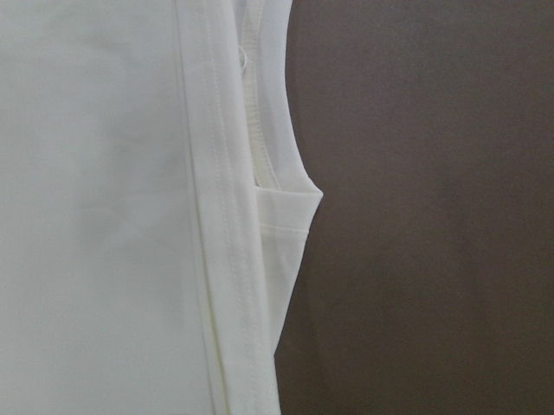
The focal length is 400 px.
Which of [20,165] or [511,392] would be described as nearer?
[511,392]

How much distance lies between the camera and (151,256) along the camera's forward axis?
0.227 m

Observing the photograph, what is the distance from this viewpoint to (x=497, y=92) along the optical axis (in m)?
0.229

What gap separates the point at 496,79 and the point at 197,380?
237 millimetres

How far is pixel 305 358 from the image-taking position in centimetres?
20.9

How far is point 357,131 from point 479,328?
123 mm

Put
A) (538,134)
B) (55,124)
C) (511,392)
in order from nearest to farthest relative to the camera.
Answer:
(511,392) → (538,134) → (55,124)

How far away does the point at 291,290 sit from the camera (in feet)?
0.711

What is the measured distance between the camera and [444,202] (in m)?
0.220

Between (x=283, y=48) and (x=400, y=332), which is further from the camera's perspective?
(x=283, y=48)

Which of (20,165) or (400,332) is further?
(20,165)

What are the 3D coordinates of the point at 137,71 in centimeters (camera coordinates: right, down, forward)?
(-8.8, -8.4, 24.9)

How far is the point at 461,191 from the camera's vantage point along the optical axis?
0.722 ft

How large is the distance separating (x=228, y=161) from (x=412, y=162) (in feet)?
0.343

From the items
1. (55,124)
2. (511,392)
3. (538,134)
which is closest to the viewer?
(511,392)

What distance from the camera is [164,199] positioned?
233 mm

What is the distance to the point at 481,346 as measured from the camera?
0.203 m

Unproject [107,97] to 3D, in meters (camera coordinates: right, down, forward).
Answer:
(-0.105, -0.068, 0.248)

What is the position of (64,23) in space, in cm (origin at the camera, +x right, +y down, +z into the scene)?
(-14.0, -11.9, 26.1)

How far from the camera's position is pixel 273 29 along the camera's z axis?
0.246 meters

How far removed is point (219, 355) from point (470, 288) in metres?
0.137

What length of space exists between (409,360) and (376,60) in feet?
0.561

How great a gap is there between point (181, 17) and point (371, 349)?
22.8cm
